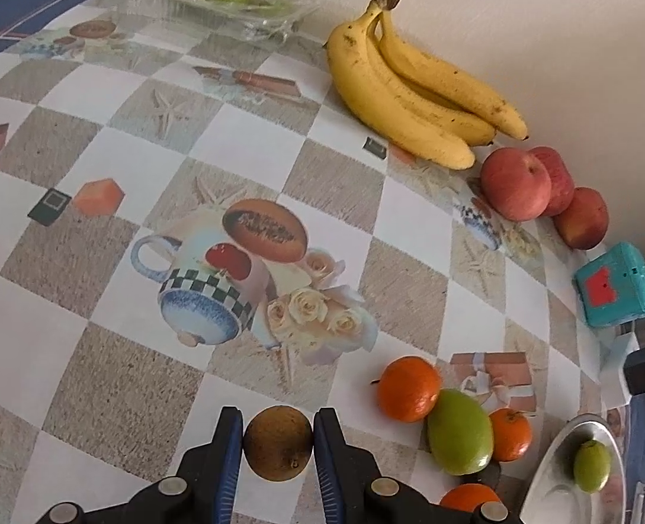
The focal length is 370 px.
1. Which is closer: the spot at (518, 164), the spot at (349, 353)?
The spot at (349, 353), it seems.
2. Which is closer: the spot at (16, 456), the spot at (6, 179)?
The spot at (16, 456), it seems.
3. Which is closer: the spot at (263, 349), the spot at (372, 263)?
The spot at (263, 349), it seems.
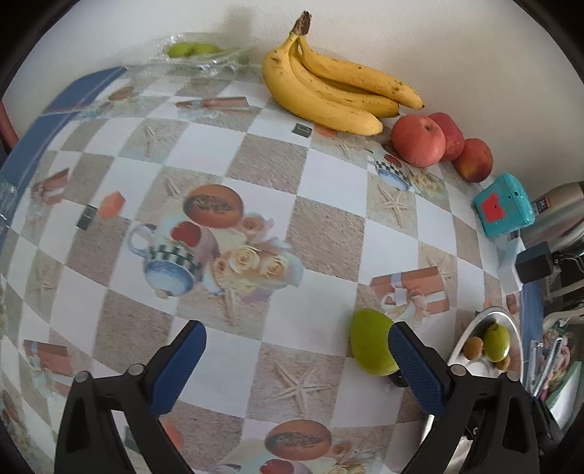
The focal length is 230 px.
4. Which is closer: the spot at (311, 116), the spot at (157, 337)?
The spot at (157, 337), it seems.
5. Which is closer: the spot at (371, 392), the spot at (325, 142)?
The spot at (371, 392), it seems.
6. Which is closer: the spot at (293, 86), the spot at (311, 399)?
The spot at (311, 399), it seems.
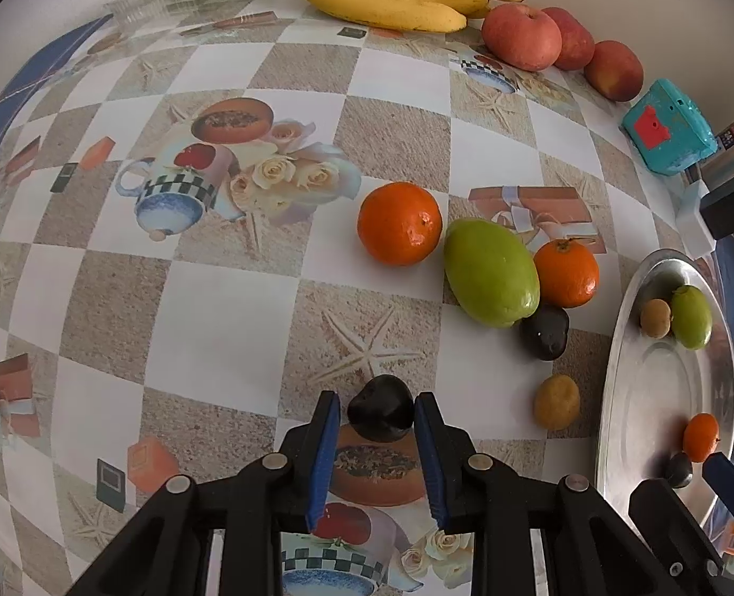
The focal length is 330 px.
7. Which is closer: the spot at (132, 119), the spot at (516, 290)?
The spot at (516, 290), it seems.
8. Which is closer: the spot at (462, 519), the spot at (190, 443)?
The spot at (462, 519), it seems.
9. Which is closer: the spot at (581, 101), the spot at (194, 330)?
The spot at (194, 330), it seems.
